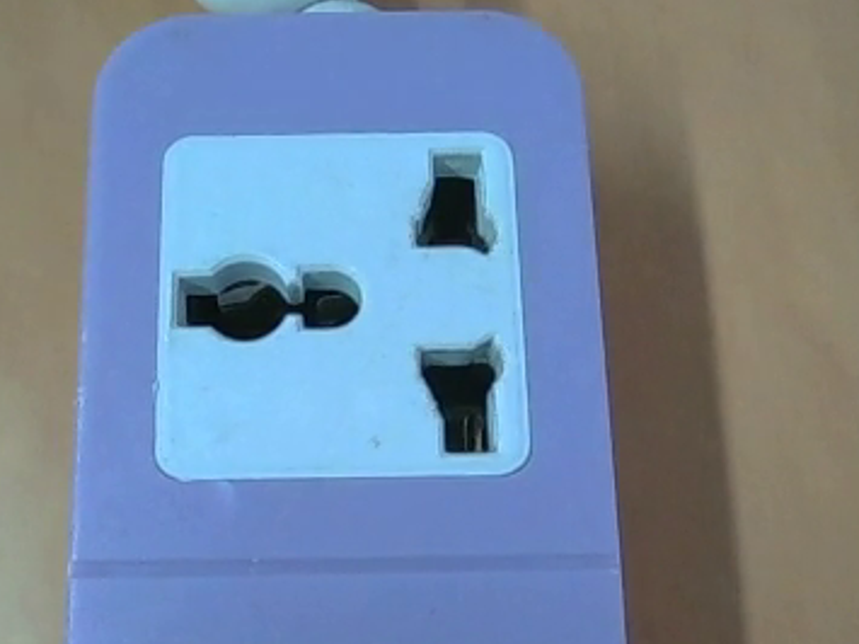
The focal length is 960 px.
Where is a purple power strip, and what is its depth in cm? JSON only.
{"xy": [344, 582], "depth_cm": 7.8}
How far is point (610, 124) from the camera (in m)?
0.123
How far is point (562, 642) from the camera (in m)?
0.077
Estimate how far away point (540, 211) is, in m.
0.087
